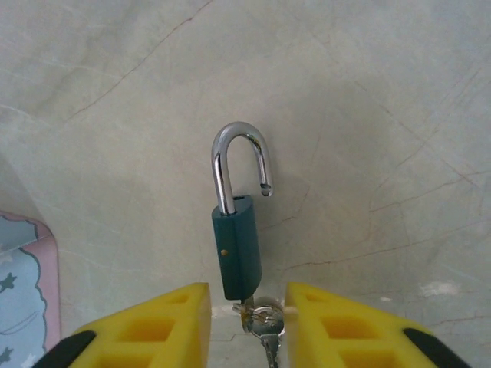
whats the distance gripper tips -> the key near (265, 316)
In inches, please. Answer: 0.8 in
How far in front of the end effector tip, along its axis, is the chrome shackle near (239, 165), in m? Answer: 0.025 m
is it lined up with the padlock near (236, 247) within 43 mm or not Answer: yes
